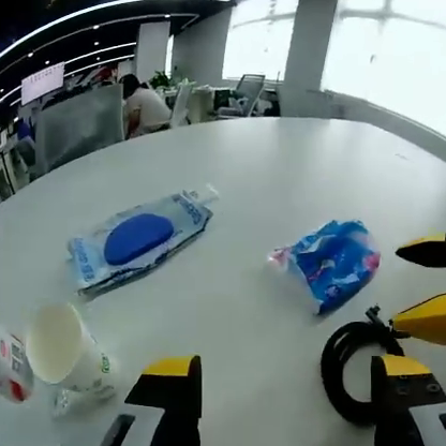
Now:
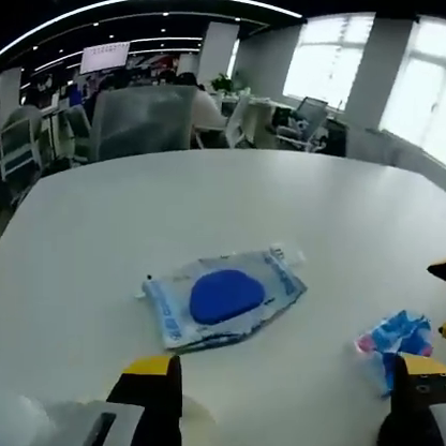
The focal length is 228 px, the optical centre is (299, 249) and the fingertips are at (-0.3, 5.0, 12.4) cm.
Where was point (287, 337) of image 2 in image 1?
[195, 261]
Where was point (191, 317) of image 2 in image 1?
[105, 261]
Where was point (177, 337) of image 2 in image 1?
[90, 278]
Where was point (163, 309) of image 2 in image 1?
[80, 257]
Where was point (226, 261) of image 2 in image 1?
[139, 209]
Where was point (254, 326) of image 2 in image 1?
[159, 256]
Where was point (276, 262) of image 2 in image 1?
[185, 199]
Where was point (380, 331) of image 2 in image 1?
[300, 242]
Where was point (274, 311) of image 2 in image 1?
[181, 240]
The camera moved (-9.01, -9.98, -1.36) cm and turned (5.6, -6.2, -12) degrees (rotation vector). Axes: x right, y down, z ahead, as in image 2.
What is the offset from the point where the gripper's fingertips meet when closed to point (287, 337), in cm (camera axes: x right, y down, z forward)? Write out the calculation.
Same point in image 1: (195, 261)
Lens distortion: too large to triangulate
Estimated depth ~ 29.0 cm
Right of the camera ~ -1.6 cm
Down from the camera ~ 11.7 cm
From the fingertips = (right, down, depth) - fingertips = (-1.6, 11.7, 29.0) - (-0.3, 5.0, 12.4) = (-1.3, 6.7, 16.6) cm
Between the fingers? no
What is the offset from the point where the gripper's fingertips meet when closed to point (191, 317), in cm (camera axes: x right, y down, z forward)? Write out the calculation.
Same point in image 1: (105, 261)
Lens distortion: too large to triangulate
Estimated depth ~ 25.7 cm
Right of the camera ~ -13.6 cm
Down from the camera ~ 8.6 cm
From the fingertips = (right, down, depth) - fingertips = (-13.6, 8.6, 25.7) - (-0.3, 5.0, 12.4) = (-13.3, 3.6, 13.3) cm
Between the fingers? no
